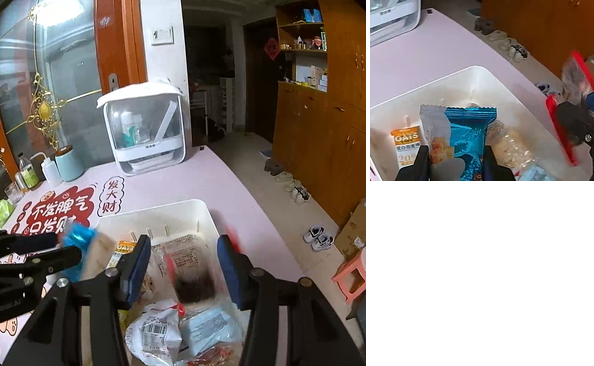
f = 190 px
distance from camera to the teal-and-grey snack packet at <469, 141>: 11.0 centimeters
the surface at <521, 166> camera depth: 28.3 centimeters
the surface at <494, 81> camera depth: 34.6 centimeters
